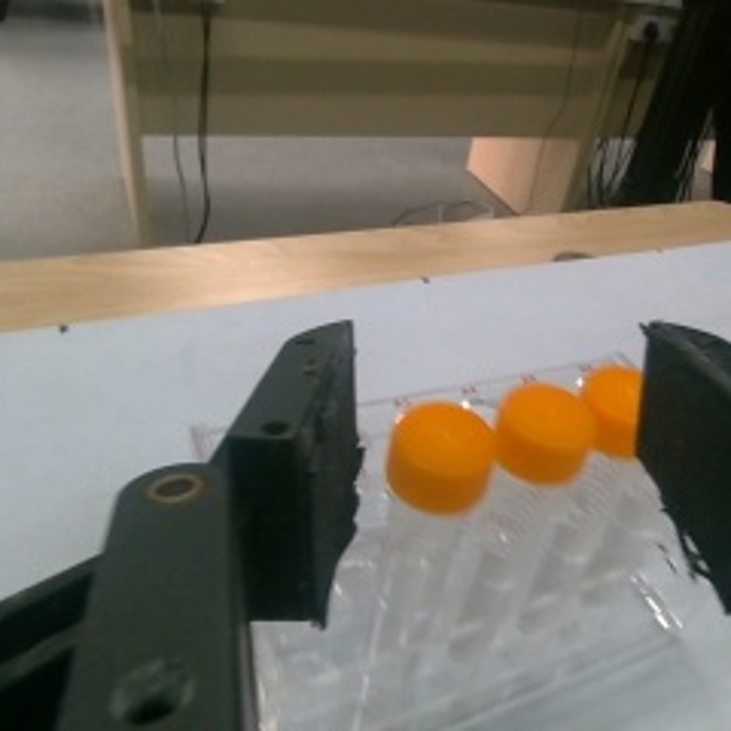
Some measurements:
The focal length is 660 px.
For my lab report, what is the width of the orange cap at column 443, row 440?
=> 0.020 m
